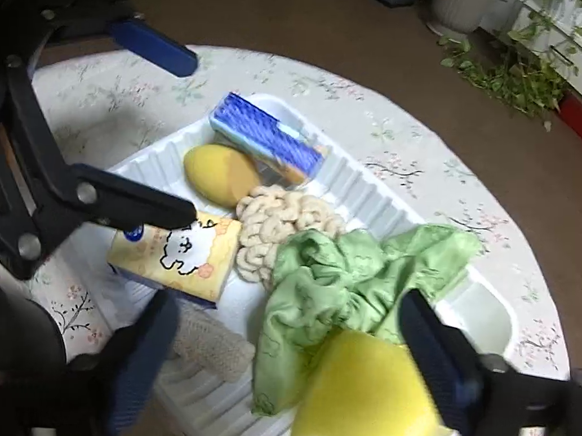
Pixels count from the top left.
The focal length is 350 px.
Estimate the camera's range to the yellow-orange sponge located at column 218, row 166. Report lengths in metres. It's roughly 0.223 metres from the lens.
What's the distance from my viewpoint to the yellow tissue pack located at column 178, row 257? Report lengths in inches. The yellow tissue pack located at column 178, row 257 sits about 7.6 inches away.
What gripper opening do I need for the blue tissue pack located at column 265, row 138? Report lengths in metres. It's about 0.029 metres across.
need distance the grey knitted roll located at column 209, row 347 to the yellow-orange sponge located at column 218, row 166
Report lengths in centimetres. Around 11.4 centimetres, point to point.
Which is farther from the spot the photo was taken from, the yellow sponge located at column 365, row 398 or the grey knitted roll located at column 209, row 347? I think the grey knitted roll.
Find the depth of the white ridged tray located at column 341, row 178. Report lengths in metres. It's roughly 0.257 metres from the lens.
